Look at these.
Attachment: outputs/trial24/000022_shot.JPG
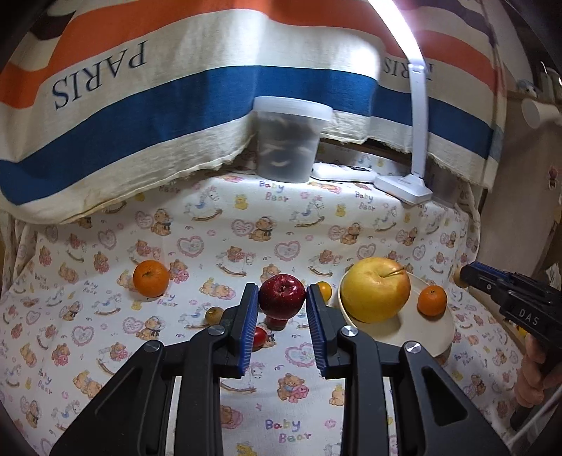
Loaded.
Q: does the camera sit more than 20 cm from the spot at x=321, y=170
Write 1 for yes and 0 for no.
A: 1
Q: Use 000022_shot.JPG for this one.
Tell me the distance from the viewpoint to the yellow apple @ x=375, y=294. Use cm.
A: 21.2
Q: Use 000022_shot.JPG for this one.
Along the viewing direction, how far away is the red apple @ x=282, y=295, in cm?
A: 11.1
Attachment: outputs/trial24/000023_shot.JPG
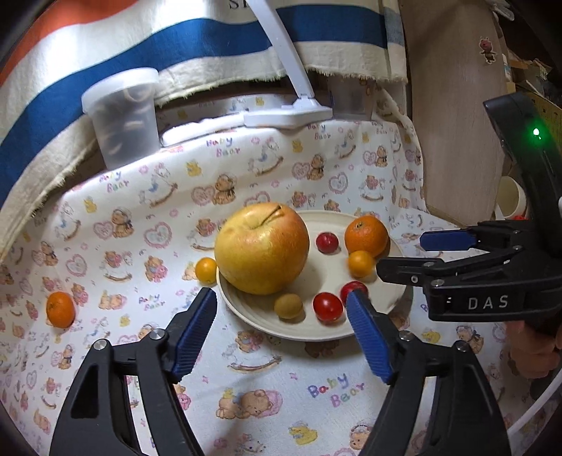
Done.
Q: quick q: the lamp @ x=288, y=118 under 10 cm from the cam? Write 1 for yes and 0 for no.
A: 0
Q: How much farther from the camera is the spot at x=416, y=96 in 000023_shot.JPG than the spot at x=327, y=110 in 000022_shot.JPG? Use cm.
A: 5.5
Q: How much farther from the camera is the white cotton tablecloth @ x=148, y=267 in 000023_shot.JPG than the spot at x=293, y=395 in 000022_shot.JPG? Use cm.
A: 7.1
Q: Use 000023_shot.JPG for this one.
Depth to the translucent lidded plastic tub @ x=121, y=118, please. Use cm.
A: 15.9
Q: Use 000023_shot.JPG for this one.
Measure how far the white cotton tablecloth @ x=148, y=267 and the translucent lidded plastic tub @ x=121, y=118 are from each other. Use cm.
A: 17.9
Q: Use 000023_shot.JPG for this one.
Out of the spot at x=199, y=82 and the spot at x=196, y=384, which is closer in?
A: spot at x=196, y=384
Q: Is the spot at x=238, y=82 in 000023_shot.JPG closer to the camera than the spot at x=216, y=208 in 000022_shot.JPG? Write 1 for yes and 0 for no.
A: 0
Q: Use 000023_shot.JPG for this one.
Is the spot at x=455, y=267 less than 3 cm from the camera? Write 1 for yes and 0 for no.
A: 0
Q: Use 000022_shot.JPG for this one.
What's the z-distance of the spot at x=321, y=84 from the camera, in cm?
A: 25.2
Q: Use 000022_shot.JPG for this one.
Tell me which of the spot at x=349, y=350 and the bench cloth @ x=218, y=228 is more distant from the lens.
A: bench cloth @ x=218, y=228
